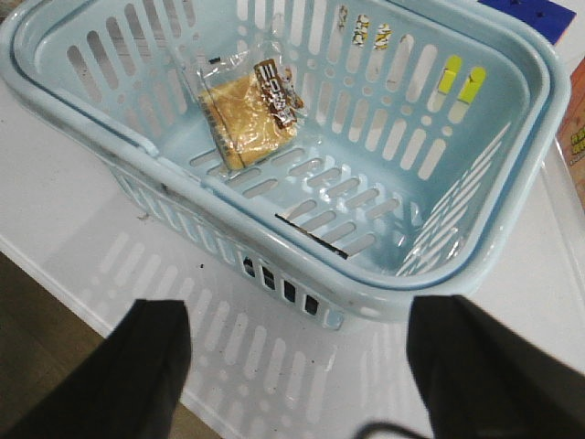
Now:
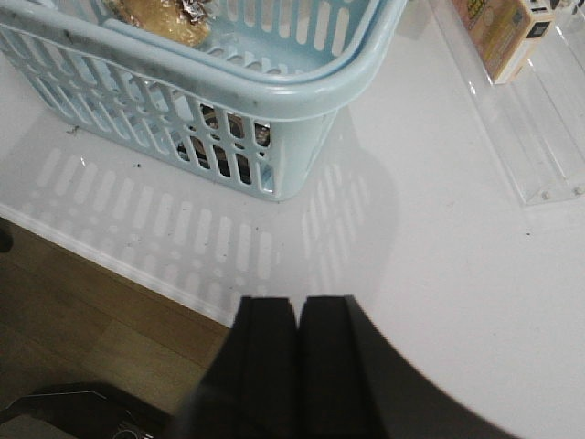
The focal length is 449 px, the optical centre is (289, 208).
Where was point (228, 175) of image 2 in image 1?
[293, 301]
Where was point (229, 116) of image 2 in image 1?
hidden
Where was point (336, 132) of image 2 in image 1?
hidden
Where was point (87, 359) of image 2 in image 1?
hidden
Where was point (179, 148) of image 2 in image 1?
[246, 261]
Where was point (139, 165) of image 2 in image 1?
[202, 266]
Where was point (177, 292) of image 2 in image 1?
[218, 421]
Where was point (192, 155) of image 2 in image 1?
[258, 273]
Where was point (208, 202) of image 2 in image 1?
[266, 319]
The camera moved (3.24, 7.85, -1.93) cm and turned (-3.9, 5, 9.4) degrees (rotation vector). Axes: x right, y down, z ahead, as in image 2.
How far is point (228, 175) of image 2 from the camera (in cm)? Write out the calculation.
Same point in image 1: (293, 301)
Lens distortion: small
With the camera's turn undone = (293, 301) rotated by (3.9, -5, -9.4) degrees = (267, 271)
Shift in y = 271 - 175 = 96 px
Pixels from centre = 271 - 208 = 63 px
Depth = (focal length * move down - pixels from centre * move ahead) / shift = (449 * 7.85 - 63 * (-1.93)) / 96 = (3524.65 - (-121.59)) / 96 = 3646.24 / 96 = 38.0 cm
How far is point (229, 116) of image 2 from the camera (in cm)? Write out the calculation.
Same point in image 1: hidden, so can't triangulate
Depth by eye: about 30.5 cm
